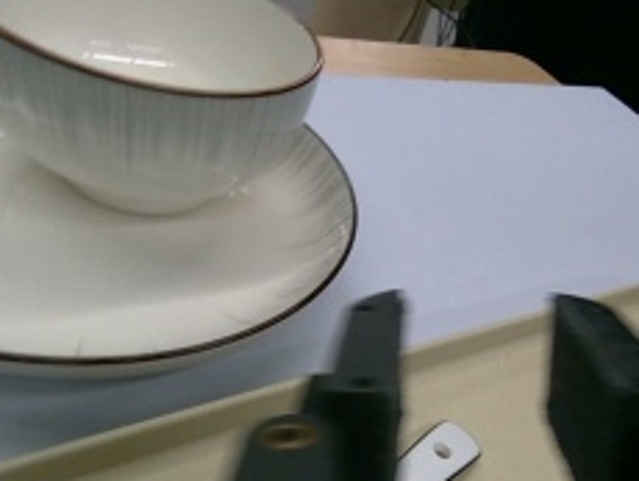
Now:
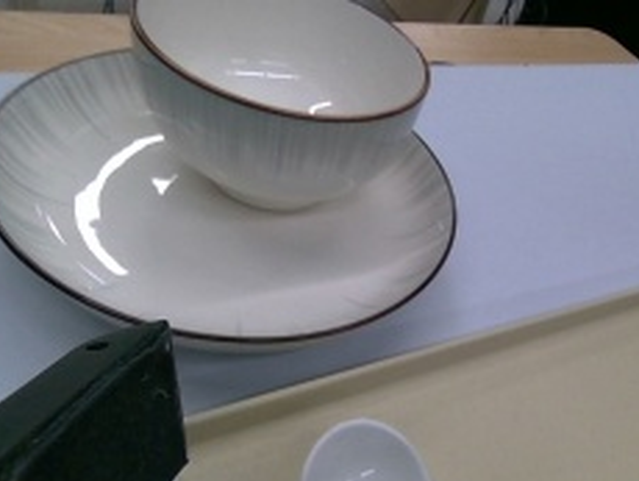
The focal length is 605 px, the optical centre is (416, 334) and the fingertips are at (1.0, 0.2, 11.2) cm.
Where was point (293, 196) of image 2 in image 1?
[157, 192]
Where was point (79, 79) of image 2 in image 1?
out of view
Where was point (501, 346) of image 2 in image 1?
[407, 369]
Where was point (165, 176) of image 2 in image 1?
[6, 175]
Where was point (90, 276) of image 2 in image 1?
out of view
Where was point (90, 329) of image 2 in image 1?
out of view
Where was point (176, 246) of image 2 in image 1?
[7, 254]
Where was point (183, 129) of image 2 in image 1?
[13, 111]
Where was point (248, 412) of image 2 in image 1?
[75, 456]
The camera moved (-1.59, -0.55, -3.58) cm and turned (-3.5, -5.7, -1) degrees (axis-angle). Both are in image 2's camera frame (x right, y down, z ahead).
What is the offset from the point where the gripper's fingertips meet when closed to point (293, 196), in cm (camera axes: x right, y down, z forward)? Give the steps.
Match in image 1: (157, 192)
Lens distortion: small
Corrected for the turn = (157, 192) rotated by (3.5, 5.7, 1) degrees = (225, 154)
Parallax in x = 225 - 293 = -68 px
Pixels from centre = 225 - 416 = -191 px
Depth = (focal length * move right - pixels from centre * move ahead) / parallax = (605 * (-1.59) - (-191) * (-3.58)) / (-68) = (-961.95 - 683.78) / (-68) = -1645.73 / (-68) = 24.2 cm
Right of the camera = (x - centre x) * depth / focal length = (293 - 416) * 24.2 / 605 = -4.9 cm
Down from the camera = (y - centre y) * depth / focal length = (196 - 334) * 24.2 / 605 = -5.5 cm
Offset = (right, down, depth) - fingertips = (-4.9, -5.5, 24.2) - (1.0, 0.2, 11.2) = (-5.9, -5.7, 13.0) cm
Would closing now pinch that exact spot? no
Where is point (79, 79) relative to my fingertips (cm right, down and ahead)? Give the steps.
Match in image 1: out of view, so can't triangulate
Depth ≈ 25.4 cm
Right of the camera ≈ -14.3 cm
Down from the camera ≈ -10.8 cm
Offset = (right, down, depth) - fingertips = (-14.3, -10.8, 25.4) - (1.0, 0.2, 11.2) = (-15.3, -11.0, 14.2) cm
Would closing now pinch that exact spot? no
